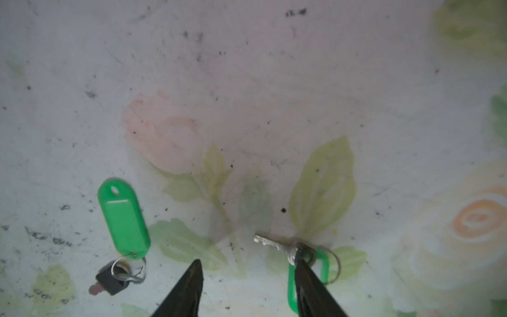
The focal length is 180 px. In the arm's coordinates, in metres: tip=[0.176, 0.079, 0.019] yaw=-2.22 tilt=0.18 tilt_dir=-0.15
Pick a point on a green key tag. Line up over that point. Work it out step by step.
Green key tag: pixel (118, 203)
Spot straight below the gripper: (251, 251)
Gap right in the image ≈ -0.076 m
Gap up in the image ≈ 0.027 m
Image right, in the arm's axes = (cos(yaw), sin(yaw)) = (cos(-2.22), sin(-2.22)) = (-0.605, -0.797)
Image up, in the arm's axes = (-sin(yaw), cos(yaw)) = (0.797, -0.605)
Move = gap right × image right + gap up × image up = -0.076 × (-0.605, -0.797) + 0.027 × (0.797, -0.605) = (0.067, 0.044) m
Goal = tip + move = (0.176, 0.079) + (0.067, 0.044) = (0.243, 0.123) m
Length of the move = √(0.067² + 0.044²) = 0.080 m
Lined up before the move (within 0.02 m)? 0.080 ≥ 0.02, so no
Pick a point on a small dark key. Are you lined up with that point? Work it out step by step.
Small dark key: pixel (108, 284)
Spot straight below the gripper: (251, 251)
Gap right in the image ≈ -0.095 m
Gap up in the image ≈ -0.029 m
Image right, in the arm's axes = (cos(yaw), sin(yaw)) = (cos(-2.22), sin(-2.22)) = (-0.605, -0.797)
Image up, in the arm's axes = (-sin(yaw), cos(yaw)) = (0.797, -0.605)
Move = gap right × image right + gap up × image up = -0.095 × (-0.605, -0.797) + (-0.029) × (0.797, -0.605) = (0.034, 0.093) m
Goal = tip + move = (0.176, 0.079) + (0.034, 0.093) = (0.210, 0.172) m
Length of the move = √(0.034² + 0.093²) = 0.099 m
Lined up (within 0.02 m)? 0.099 ≥ 0.02, so no
